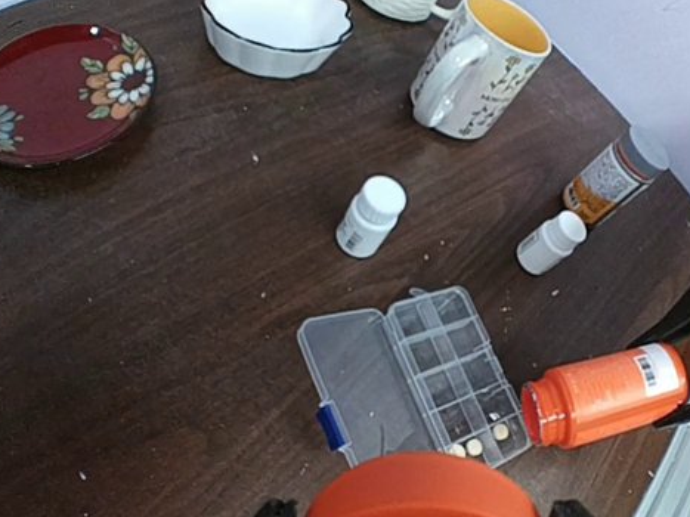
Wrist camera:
Is the orange bottle at <588, 401> or the small white bottle at <376, 209> wider in reality? Format: JSON
=> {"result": "orange bottle"}
To get to the orange bottle at <588, 401>, must the pill box at <408, 378> move right or left in the picture? Format: JSON
=> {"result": "right"}
To place the pill box at <408, 378> at the small white bottle at <376, 209>, would a person move it down or up in the picture? Format: JSON
=> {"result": "up"}
